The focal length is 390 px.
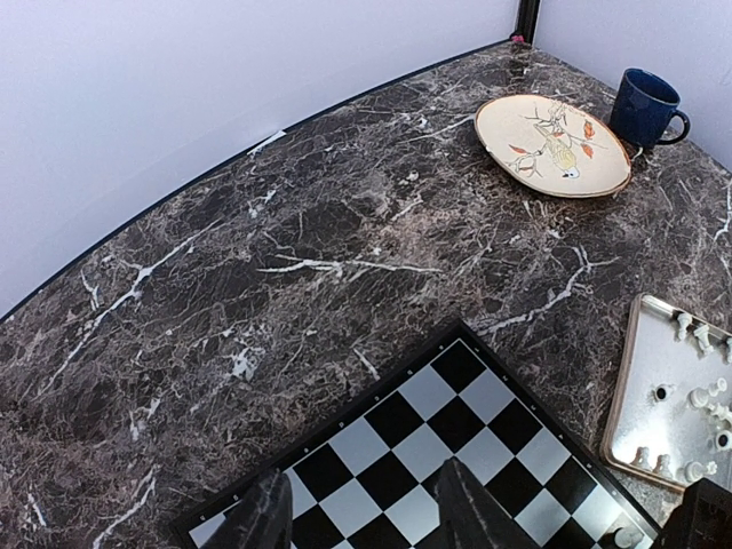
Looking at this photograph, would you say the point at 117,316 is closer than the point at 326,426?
No

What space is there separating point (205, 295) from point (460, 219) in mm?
261

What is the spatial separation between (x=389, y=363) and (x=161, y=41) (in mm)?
391

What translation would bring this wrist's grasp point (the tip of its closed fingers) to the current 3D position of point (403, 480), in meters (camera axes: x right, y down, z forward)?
(0.029, 0.085, 0.149)

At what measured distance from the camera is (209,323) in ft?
1.112

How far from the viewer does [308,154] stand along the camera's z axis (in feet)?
1.488

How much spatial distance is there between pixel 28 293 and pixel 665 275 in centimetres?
75.5

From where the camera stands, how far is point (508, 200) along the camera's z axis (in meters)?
0.393

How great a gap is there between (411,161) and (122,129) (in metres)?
0.332

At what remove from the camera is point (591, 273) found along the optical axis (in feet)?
1.100

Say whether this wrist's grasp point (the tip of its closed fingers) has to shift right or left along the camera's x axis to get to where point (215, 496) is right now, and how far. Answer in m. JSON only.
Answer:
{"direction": "left", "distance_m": 0.104}

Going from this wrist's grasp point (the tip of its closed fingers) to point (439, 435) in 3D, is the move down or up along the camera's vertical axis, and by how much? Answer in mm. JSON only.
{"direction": "down", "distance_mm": 58}

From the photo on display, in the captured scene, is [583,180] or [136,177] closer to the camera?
[583,180]

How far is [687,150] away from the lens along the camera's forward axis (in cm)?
43.5

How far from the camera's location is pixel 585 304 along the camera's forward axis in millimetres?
319

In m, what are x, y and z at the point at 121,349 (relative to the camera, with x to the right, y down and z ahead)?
(-0.226, 0.071, 0.329)

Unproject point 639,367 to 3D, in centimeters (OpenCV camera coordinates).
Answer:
(25.1, 8.1, 27.8)

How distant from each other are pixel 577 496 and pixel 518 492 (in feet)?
0.153

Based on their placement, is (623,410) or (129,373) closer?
(623,410)

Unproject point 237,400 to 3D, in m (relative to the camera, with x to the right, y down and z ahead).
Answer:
(-0.096, 0.101, 0.298)

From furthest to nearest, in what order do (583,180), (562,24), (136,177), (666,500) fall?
(562,24) > (136,177) > (583,180) > (666,500)

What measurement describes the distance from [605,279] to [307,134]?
385 millimetres

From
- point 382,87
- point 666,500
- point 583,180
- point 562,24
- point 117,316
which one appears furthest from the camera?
point 562,24

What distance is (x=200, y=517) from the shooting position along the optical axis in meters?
0.232

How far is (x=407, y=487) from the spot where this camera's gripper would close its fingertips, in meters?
0.174

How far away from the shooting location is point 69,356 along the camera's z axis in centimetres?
32.7

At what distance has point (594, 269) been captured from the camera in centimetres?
33.8
